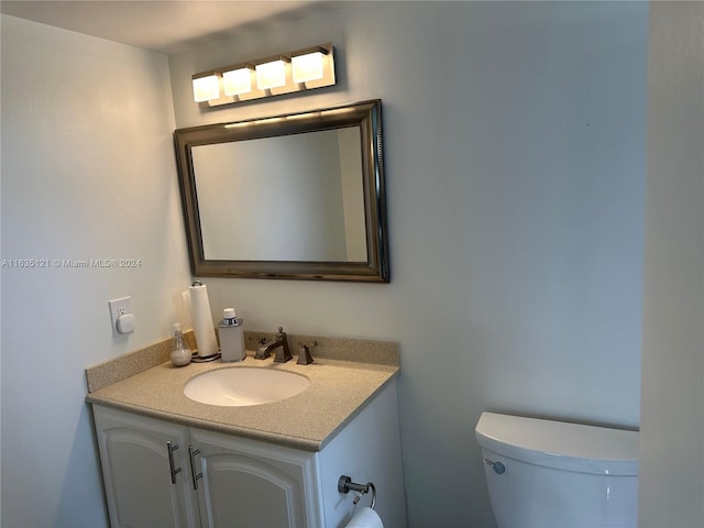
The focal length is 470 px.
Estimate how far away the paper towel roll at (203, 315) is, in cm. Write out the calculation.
Edge pixels: (193, 280), (208, 358)
Physical size: about 31.5 cm
Apparent size = sqrt((208 - 193)^2 + (358 - 280)^2) = 79 px
Distance from the camera = focal length * physical size / apparent size = 470 * 31.5 / 79 = 187.4 cm
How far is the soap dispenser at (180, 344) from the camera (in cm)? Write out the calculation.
Edge pixels: (179, 323), (179, 367)
Physical size: about 17.1 cm
Apparent size = 367 - 323 = 44 px
Distance from the camera = focal length * physical size / apparent size = 470 * 17.1 / 44 = 182.7 cm
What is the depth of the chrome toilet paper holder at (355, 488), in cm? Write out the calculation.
Edge pixels: (337, 485), (376, 496)
Physical size: about 11.4 cm
Apparent size = sqrt((376 - 337)^2 + (496 - 485)^2) = 41 px
Distance from the camera = focal length * physical size / apparent size = 470 * 11.4 / 41 = 130.7 cm
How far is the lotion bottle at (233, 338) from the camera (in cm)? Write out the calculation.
Edge pixels: (227, 307), (233, 362)
Physical size: about 21.5 cm
Apparent size = sqrt((233 - 227)^2 + (362 - 307)^2) = 55 px
Distance from the camera = focal length * physical size / apparent size = 470 * 21.5 / 55 = 183.7 cm
